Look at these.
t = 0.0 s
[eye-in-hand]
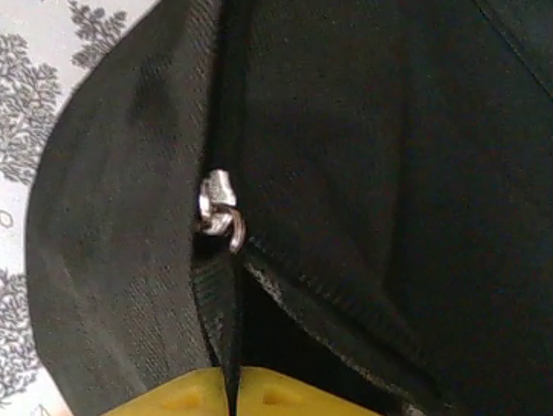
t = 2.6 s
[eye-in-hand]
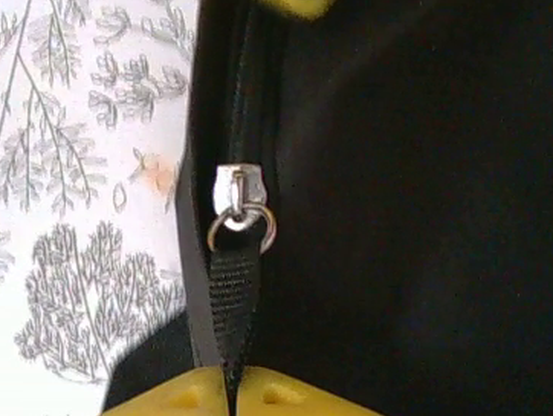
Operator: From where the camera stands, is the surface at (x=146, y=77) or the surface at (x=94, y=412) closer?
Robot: surface at (x=94, y=412)
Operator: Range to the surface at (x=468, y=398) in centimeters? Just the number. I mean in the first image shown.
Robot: 19.0
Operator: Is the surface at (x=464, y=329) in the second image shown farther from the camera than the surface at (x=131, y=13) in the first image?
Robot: no
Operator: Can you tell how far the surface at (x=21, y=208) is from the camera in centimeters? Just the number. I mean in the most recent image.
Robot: 20.7
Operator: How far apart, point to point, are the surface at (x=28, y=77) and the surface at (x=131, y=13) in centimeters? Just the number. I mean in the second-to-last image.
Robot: 4.9
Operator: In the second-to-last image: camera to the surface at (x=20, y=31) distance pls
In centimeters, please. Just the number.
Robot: 21.4
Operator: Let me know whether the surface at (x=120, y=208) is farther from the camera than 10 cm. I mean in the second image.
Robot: yes
